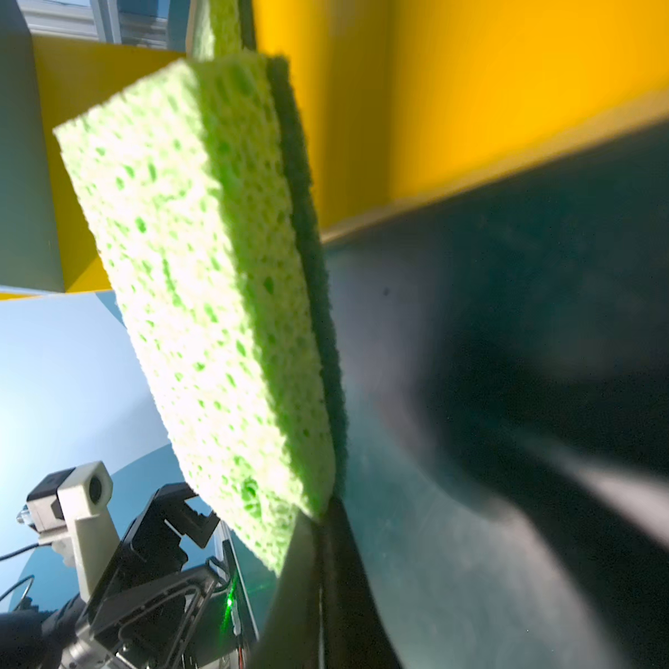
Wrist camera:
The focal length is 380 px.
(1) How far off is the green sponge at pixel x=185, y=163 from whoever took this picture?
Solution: 2.5 inches
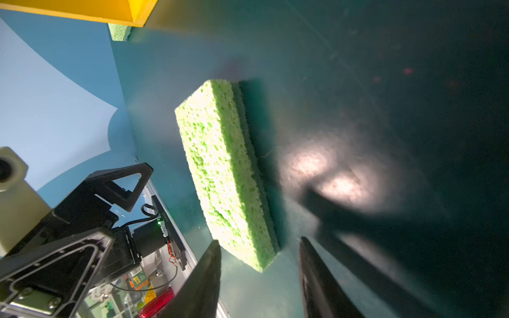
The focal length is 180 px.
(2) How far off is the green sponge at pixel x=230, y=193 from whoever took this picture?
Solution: 4.4 inches
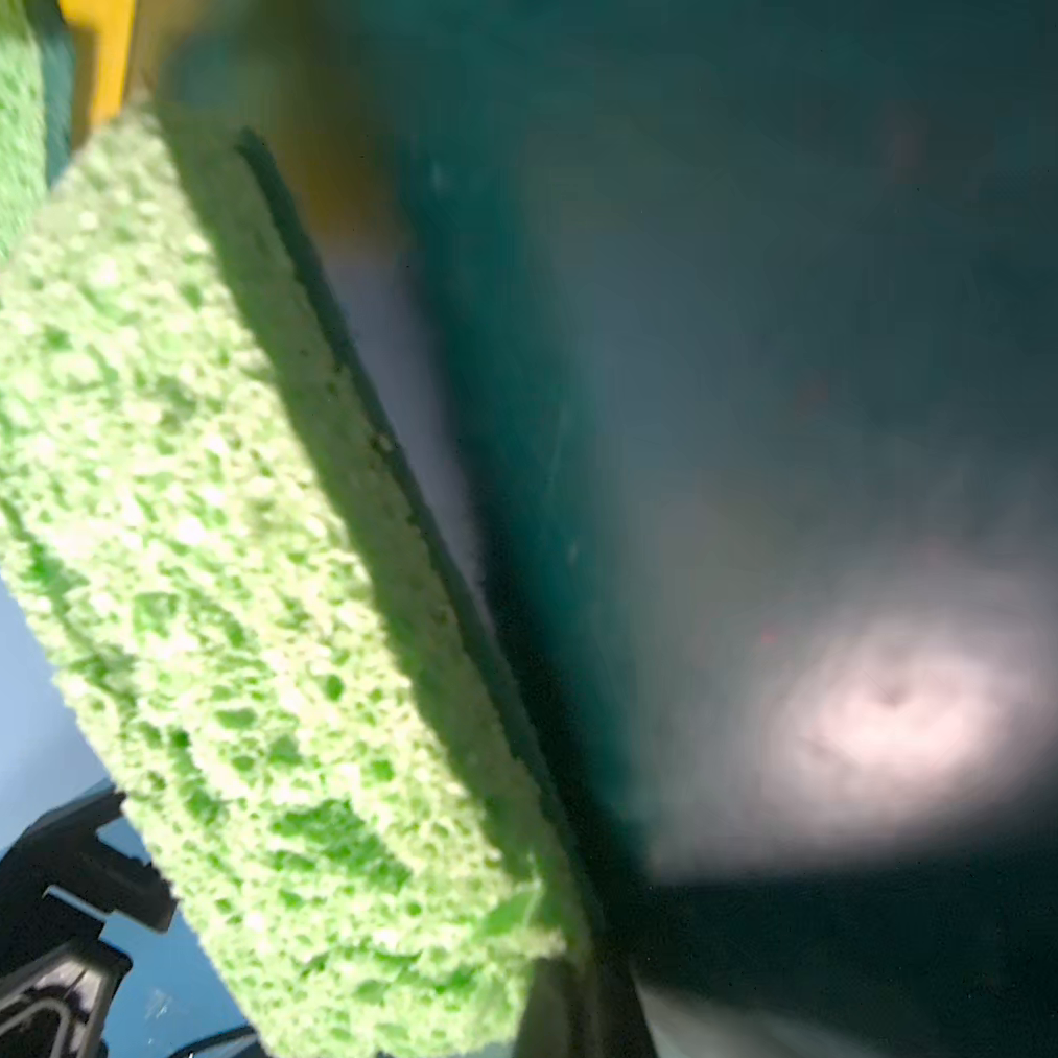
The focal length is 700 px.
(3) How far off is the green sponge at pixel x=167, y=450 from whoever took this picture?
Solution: 3.3 inches
